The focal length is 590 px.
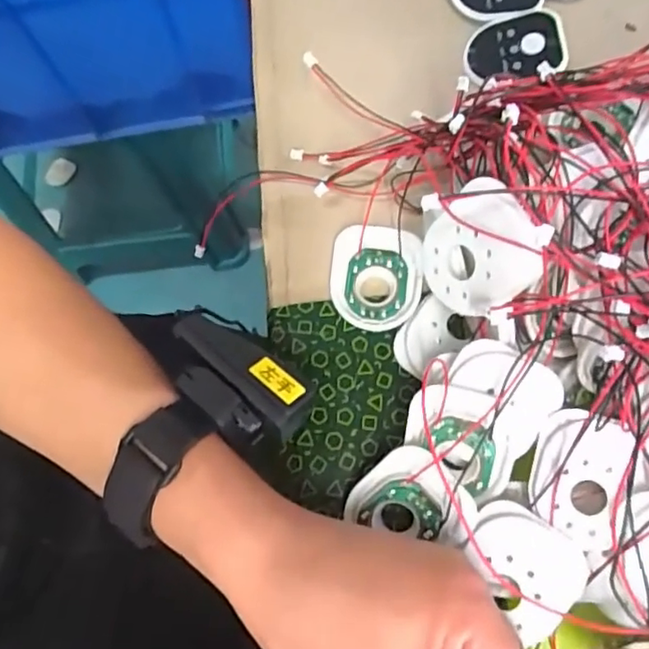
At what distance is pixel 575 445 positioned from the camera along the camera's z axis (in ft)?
0.823

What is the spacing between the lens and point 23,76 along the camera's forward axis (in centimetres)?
60.1

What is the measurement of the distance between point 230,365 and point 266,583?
0.293 feet

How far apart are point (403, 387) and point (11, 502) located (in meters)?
0.276

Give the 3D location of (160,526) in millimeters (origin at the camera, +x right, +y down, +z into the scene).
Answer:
(-67, 82, 250)

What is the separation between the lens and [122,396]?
25.5 centimetres

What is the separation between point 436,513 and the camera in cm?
26.7

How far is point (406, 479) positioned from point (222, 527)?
0.085 metres

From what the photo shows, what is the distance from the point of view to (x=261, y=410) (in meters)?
0.255

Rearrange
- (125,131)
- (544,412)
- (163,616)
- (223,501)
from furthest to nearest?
(125,131) > (163,616) > (544,412) > (223,501)

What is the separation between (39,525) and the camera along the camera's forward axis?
0.405 m

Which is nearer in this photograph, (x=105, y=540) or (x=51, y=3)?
(x=105, y=540)

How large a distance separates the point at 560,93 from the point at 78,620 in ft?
1.362

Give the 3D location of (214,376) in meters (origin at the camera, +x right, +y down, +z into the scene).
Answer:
(-0.047, 0.022, 0.260)

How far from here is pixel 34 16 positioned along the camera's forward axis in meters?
0.511

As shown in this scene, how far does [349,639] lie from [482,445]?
98 mm

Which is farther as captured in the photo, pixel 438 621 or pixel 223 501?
pixel 223 501

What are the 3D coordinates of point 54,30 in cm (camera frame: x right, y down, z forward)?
(-24.7, -27.1, 53.6)

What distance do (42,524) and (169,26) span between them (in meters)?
0.439

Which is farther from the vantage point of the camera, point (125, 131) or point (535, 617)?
point (125, 131)

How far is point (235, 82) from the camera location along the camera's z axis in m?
0.645

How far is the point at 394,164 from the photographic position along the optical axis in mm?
313

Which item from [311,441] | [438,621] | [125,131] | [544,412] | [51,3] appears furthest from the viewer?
[125,131]
